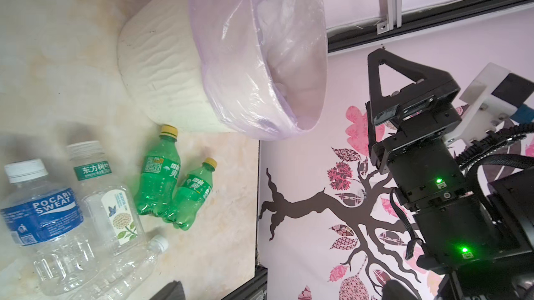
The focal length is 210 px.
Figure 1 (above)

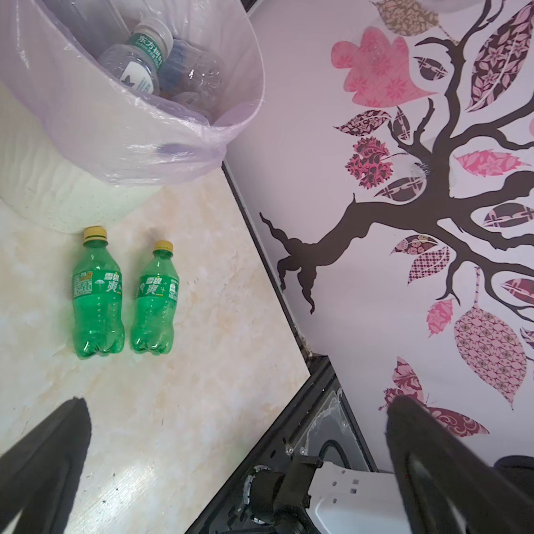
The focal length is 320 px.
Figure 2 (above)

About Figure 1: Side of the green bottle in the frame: left.
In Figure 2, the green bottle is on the left.
